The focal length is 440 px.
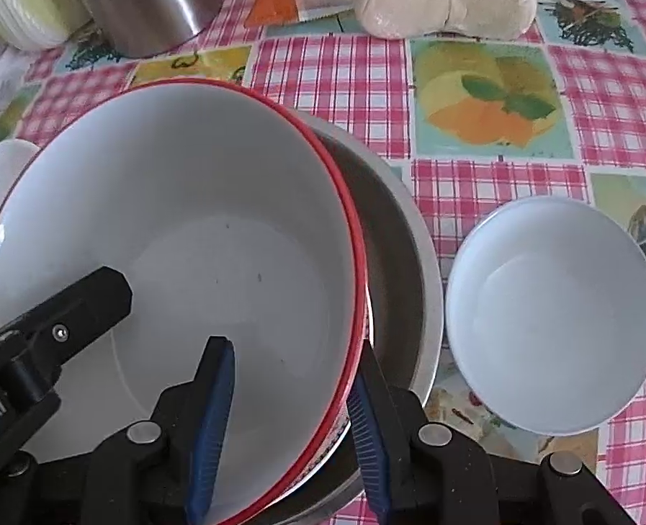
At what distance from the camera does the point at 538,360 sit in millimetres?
201

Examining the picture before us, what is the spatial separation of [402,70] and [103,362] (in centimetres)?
28.2

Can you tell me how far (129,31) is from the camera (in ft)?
1.107

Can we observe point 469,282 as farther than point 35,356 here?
Yes

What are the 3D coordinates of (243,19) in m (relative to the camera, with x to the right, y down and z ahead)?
(-0.071, -0.226, 0.363)

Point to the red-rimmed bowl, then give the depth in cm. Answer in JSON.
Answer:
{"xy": [175, 230], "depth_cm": 15.0}

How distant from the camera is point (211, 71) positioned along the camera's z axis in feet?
1.107

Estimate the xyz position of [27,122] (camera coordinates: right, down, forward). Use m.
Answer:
(-0.295, -0.137, 0.355)

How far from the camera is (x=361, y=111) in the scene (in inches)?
11.85

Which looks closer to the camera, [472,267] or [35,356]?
[35,356]

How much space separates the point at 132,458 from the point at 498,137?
0.287 meters

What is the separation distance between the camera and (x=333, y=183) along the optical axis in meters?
0.094

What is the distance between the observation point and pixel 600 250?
0.646ft

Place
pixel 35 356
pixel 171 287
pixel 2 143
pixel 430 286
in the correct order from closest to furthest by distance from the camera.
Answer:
1. pixel 35 356
2. pixel 171 287
3. pixel 430 286
4. pixel 2 143

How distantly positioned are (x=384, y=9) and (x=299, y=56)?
3.13 inches

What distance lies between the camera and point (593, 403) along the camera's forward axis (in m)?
0.170

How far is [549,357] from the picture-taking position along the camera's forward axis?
0.656 ft

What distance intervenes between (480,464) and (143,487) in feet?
0.193
